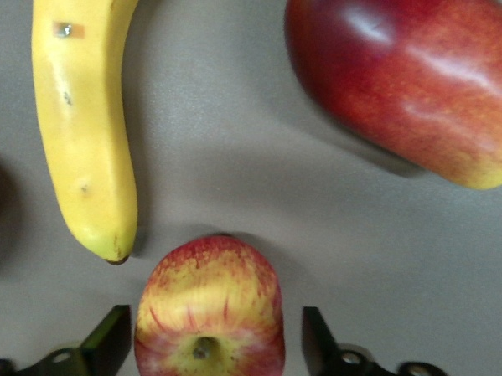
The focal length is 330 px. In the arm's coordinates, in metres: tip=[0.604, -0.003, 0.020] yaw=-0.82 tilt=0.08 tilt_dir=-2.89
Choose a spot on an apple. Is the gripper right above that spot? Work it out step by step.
Apple: at (209, 319)
Going straight down, the gripper lands at: (216, 327)
Error right in the picture ~ 0.002 m
Error up in the picture ~ 0.027 m
Picture right, in the arm's axes = (cos(yaw), sin(yaw)) = (cos(-0.82), sin(-0.82)) = (0.682, -0.731)
Picture up, in the arm's axes = (-sin(yaw), cos(yaw)) = (0.731, 0.682)
Move = error right * picture right + error up * picture up = 0.002 * (0.682, -0.731) + 0.027 * (0.731, 0.682) = (0.021, 0.017) m
Target = tip + move = (0.604, -0.003) + (0.021, 0.017) = (0.625, 0.014) m
Length of the move = sqrt(0.021**2 + 0.017**2) = 0.027 m
Lined up (within 0.02 m)? 0.027 >= 0.02, so no
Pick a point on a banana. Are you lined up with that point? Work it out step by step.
Banana: at (83, 126)
Going straight down, the gripper lands at: (216, 327)
Error right in the picture ~ -0.053 m
Error up in the picture ~ 0.100 m
Picture right, in the arm's axes = (cos(yaw), sin(yaw)) = (cos(-0.82), sin(-0.82)) = (0.682, -0.731)
Picture up, in the arm's axes = (-sin(yaw), cos(yaw)) = (0.731, 0.682)
Move = error right * picture right + error up * picture up = -0.053 * (0.682, -0.731) + 0.100 * (0.731, 0.682) = (0.037, 0.107) m
Target = tip + move = (0.604, -0.003) + (0.037, 0.107) = (0.641, 0.104) m
Length of the move = sqrt(0.037**2 + 0.107**2) = 0.113 m
Lined up (within 0.02 m)? 0.113 >= 0.02, so no
